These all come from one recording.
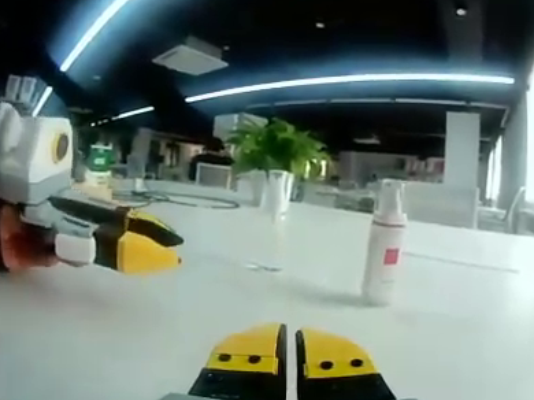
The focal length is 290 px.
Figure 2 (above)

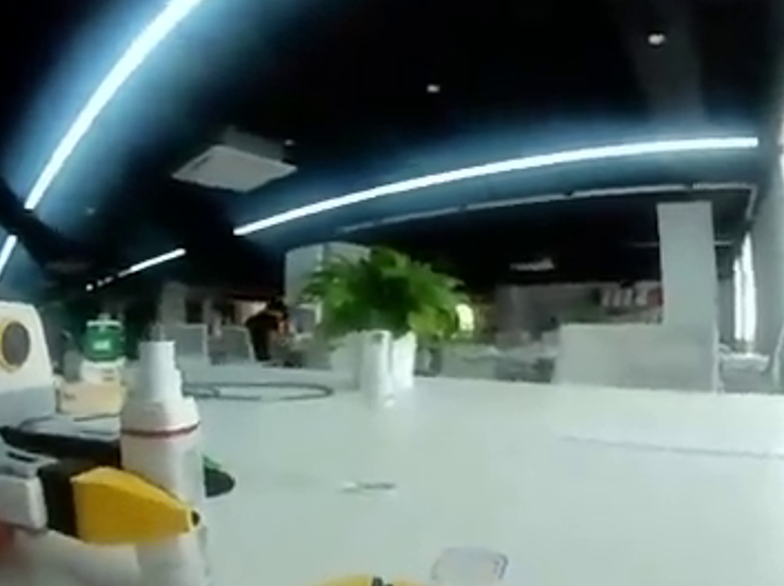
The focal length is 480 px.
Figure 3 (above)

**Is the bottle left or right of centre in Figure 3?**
left

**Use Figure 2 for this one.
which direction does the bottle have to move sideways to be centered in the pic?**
left

